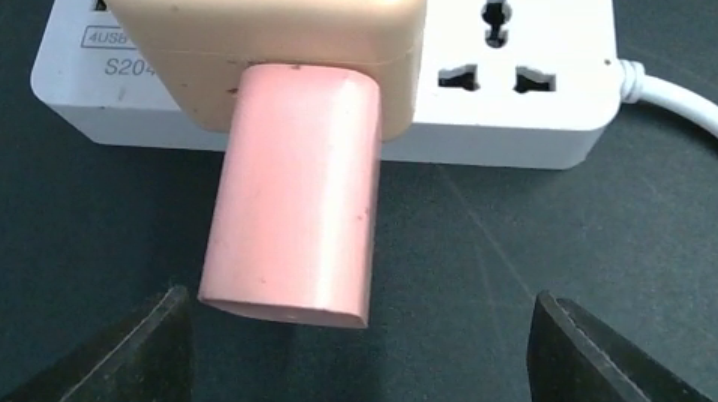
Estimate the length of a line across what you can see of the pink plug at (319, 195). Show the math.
Actual size ≈ 2.7 cm
Edges: (220, 186), (374, 200)
Size in pixels = √((374 − 220)² + (200 − 186)²) = 155 px
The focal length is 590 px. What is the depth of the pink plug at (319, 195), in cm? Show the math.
Distance = focal length × actual size ÷ size in pixels = 590 × 2.7 ÷ 155 = 10.3 cm
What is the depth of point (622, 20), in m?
0.188
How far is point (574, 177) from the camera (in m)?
0.170
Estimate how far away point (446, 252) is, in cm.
16.5
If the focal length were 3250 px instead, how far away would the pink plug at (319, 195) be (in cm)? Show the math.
Distance = focal length × actual size ÷ size in pixels = 3250 × 2.7 ÷ 155 = 56.6 cm
